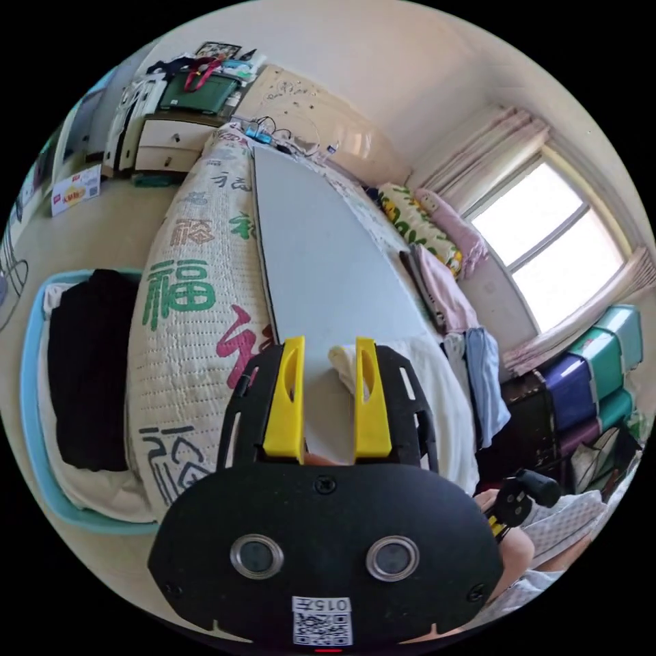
**Question:** Tell me the distance between the camera and pixel 184,278.
**Answer:** The depth is 21.1cm.

**Question:** does pixel 305,272 sit further than 16cm away from the lens
**Answer:** Yes.

**Question:** Pixel 209,413 and pixel 312,303: which is further from the camera?
**Answer:** Looks like pixel 312,303.

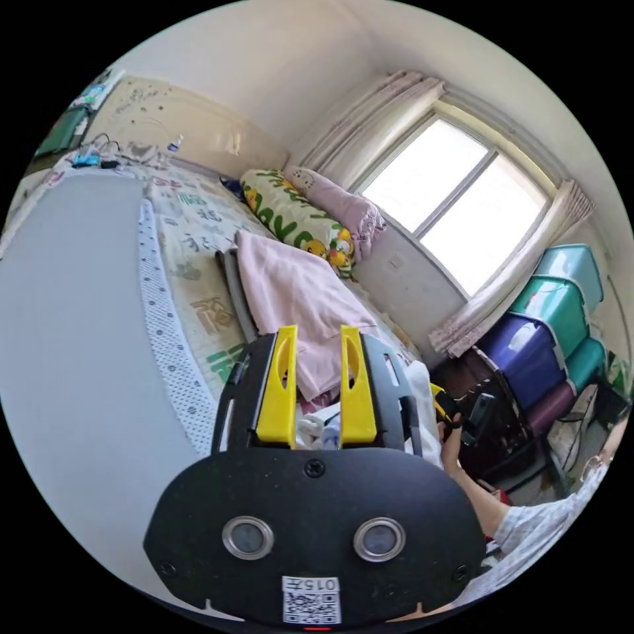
**Question:** Tell me the distance between the camera and pixel 366,416.
**Answer:** The depth is 6.7cm.

**Question:** does pixel 182,214 sit further than 100cm away from the lens
**Answer:** No.

**Question:** Pixel 223,192 and pixel 269,396: which is further from the camera?
**Answer:** Looks like pixel 223,192.

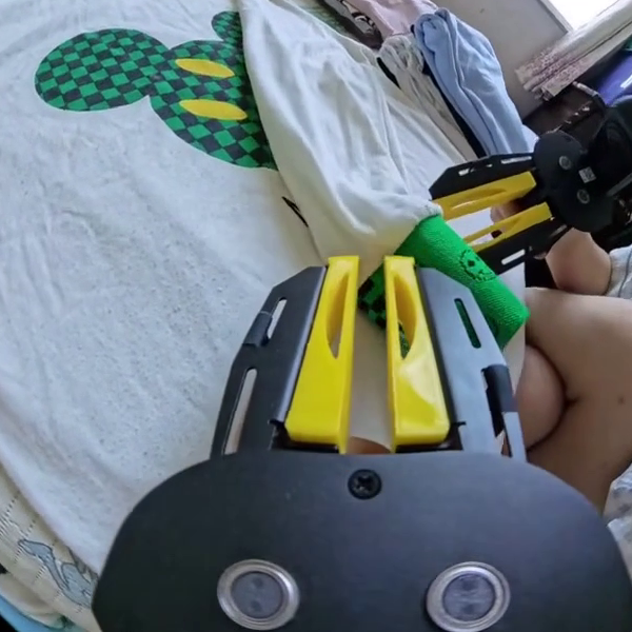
**Question:** Tell me the distance between the camera and pixel 237,58.
**Answer:** The depth is 24.1cm.

**Question:** does pixel 605,430 sit further than 50cm away from the lens
**Answer:** No.

**Question:** Pixel 122,340 and pixel 590,87: which is further from the camera?
**Answer:** Looks like pixel 590,87.

